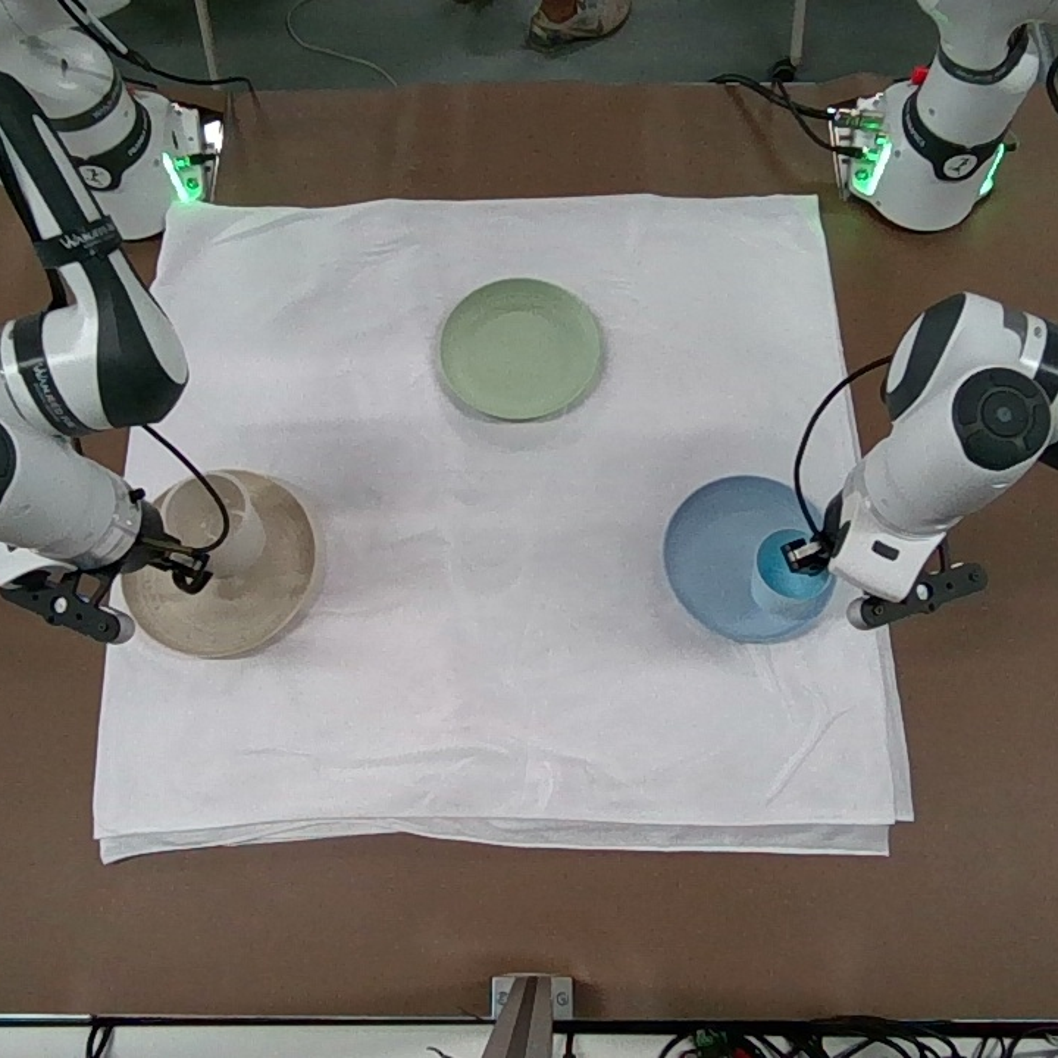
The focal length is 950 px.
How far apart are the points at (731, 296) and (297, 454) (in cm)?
59.6
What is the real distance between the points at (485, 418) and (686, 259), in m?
0.355
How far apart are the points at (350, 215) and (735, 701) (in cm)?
80.4
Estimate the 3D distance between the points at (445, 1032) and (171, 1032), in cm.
28.2
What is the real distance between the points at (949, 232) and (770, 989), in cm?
97.4
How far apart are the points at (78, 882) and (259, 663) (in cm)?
29.1
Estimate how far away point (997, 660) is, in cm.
107.8
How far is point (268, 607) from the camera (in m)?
1.101
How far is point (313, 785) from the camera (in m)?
1.026
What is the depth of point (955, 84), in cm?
108.3
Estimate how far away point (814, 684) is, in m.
1.061
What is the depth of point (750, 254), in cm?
126.6
